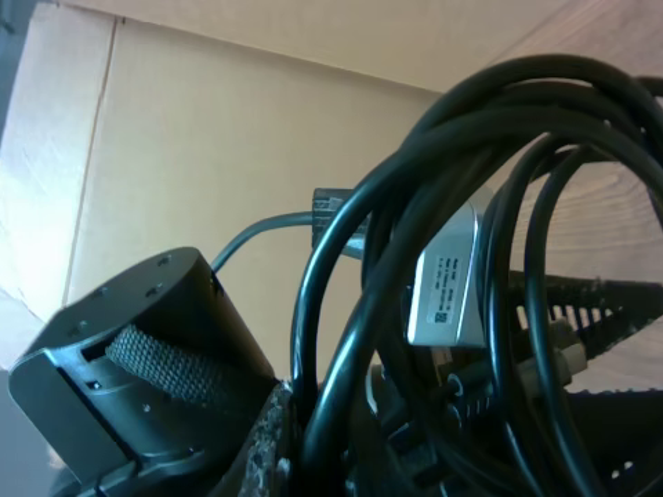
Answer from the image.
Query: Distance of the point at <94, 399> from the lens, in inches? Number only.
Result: 5.3
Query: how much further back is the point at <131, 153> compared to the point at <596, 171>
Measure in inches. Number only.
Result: 11.4
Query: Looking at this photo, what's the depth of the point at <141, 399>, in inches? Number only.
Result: 5.1
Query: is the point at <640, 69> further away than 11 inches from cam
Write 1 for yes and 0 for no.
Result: 1
